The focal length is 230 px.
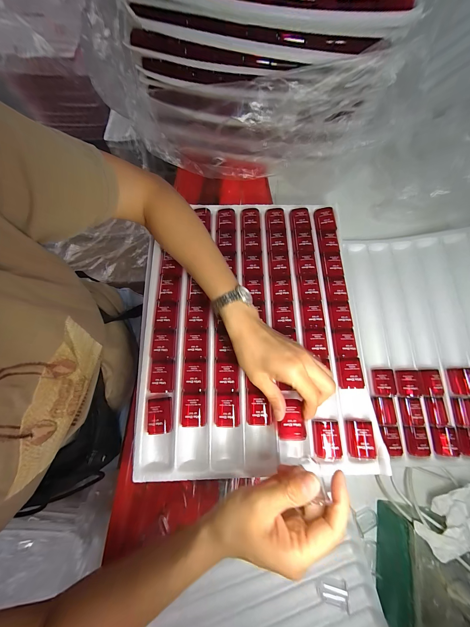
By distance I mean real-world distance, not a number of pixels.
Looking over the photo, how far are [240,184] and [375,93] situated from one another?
0.852 ft

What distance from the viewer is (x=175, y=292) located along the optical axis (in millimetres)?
327

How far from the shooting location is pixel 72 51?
3.520ft

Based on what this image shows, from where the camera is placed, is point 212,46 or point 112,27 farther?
point 112,27

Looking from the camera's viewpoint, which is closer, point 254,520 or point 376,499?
point 254,520

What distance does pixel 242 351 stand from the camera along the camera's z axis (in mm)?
248

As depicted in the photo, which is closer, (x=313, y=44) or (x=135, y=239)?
(x=313, y=44)

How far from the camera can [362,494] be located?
350 millimetres

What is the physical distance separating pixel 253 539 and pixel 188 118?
1.930ft

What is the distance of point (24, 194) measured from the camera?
178 mm

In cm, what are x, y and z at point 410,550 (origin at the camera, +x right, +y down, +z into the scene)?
(22.6, 30.6, 29.4)

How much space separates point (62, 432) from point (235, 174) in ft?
1.506

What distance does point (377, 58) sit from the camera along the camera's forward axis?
1.015 feet

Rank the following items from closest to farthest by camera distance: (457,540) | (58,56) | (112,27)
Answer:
(457,540) → (112,27) → (58,56)

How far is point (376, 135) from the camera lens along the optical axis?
370 mm

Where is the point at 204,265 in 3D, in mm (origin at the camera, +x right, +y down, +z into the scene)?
(-37, -57, 271)

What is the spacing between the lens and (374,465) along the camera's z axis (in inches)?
10.75

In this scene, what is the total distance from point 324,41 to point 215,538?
599 mm

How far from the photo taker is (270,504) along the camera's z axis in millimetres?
187

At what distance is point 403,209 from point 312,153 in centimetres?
23.3

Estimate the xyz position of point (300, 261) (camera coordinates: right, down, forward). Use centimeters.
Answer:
(10.0, -8.0, 34.8)

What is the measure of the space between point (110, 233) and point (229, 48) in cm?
65.8

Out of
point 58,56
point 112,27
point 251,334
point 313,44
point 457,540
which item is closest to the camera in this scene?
point 251,334
